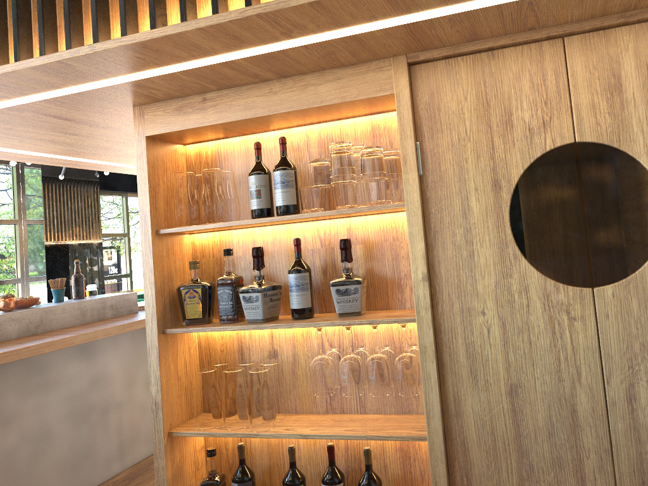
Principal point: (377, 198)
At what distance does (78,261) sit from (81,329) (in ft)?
2.40

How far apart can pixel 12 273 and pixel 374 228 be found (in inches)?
296

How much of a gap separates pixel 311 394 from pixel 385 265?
58 centimetres

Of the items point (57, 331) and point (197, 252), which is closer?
point (197, 252)

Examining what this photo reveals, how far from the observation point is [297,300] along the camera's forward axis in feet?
6.72

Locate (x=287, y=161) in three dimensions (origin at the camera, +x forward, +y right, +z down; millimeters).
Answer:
(2065, -331, -136)

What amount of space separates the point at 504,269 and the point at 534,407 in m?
0.43

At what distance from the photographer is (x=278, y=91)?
200cm

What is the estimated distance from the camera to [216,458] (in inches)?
90.0

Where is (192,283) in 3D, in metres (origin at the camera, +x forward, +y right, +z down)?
(2.18, -0.72, 0.33)

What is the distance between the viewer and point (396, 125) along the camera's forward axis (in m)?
2.11

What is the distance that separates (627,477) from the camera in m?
1.63

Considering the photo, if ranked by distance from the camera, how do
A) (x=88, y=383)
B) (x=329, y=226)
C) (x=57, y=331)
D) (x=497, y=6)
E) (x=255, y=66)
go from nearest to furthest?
(x=497, y=6) → (x=255, y=66) → (x=329, y=226) → (x=57, y=331) → (x=88, y=383)

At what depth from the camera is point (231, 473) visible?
2264mm

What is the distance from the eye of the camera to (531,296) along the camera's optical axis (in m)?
1.74

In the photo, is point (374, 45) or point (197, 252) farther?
point (197, 252)

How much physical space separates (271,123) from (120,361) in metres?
2.69

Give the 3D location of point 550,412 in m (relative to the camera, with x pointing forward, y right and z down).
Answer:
(1.70, 0.52, 0.65)

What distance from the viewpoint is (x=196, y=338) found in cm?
233

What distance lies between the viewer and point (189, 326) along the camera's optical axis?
85.2 inches

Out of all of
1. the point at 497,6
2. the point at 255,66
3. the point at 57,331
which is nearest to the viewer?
the point at 497,6

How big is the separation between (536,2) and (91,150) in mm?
2410

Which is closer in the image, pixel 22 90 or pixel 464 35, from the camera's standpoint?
pixel 464 35
